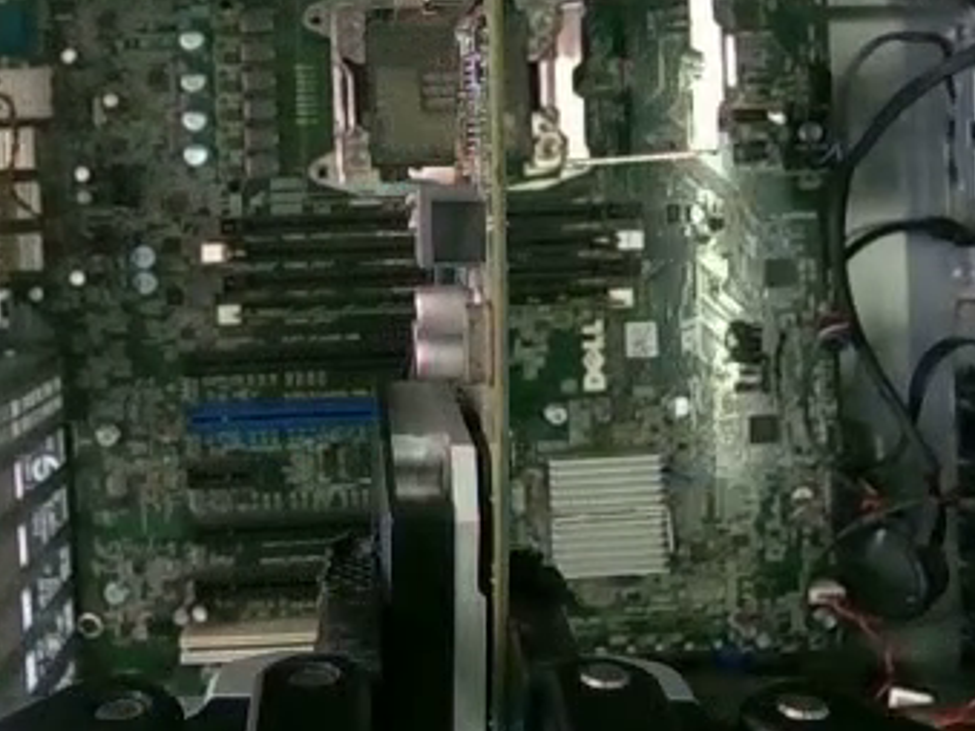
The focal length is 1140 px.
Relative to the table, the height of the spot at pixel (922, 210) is 0 cm.
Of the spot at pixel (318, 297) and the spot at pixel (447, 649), the spot at pixel (318, 297) is lower.
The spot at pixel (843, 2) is 0 cm above the table.
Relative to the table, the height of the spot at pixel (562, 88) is 2 cm.
